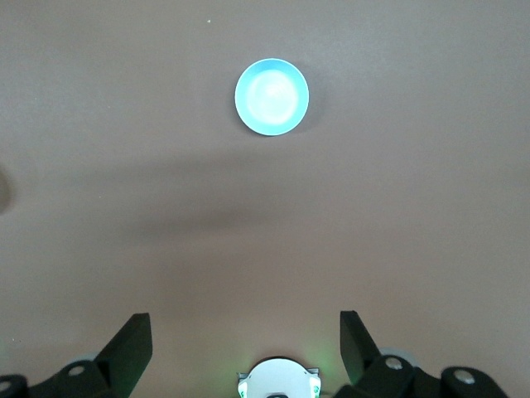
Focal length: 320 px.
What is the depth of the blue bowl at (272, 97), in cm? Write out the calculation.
Actual span ~ 12.3 cm
Edges: (272, 58), (272, 135)
Apparent span = 135 - 58 = 77 px
Distance = focal length * actual span / apparent span = 320 * 12.3 / 77 = 51.1 cm
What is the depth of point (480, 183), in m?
0.589
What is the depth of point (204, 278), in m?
0.657
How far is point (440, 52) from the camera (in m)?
0.529
